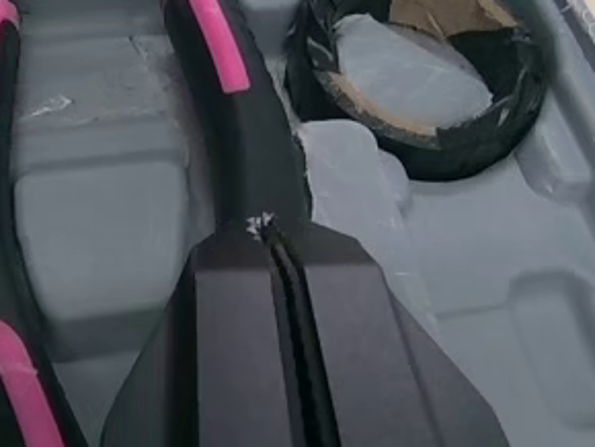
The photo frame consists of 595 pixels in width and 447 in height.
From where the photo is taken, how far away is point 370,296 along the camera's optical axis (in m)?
0.074

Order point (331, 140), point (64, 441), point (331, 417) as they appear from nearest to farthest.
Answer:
point (331, 417) → point (64, 441) → point (331, 140)

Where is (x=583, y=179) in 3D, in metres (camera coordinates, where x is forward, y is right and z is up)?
(0.143, 0.048, 0.008)

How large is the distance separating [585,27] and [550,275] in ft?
0.153

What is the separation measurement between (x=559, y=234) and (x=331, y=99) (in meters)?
0.045

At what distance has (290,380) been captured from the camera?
0.065 metres

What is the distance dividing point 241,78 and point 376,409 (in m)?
0.071

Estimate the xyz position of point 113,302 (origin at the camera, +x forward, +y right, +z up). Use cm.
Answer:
(11.8, -2.8, -1.2)

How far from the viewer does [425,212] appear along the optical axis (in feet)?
0.458

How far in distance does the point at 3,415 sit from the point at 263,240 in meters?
0.040

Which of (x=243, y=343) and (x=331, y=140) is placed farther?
(x=331, y=140)

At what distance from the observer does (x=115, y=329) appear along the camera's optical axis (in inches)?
4.60

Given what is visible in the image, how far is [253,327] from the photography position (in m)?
0.068

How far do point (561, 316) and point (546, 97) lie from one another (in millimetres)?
41

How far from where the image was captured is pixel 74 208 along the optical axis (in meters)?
0.124

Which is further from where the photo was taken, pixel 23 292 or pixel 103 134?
pixel 103 134

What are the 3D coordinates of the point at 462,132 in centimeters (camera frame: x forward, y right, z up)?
(13.9, 2.7, 1.5)

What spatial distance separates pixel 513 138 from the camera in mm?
144

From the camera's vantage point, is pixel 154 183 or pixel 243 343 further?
pixel 154 183

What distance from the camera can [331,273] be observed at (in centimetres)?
7.5

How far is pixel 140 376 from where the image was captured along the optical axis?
70 mm

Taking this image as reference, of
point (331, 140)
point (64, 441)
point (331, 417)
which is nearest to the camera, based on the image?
point (331, 417)

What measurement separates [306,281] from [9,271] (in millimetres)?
53
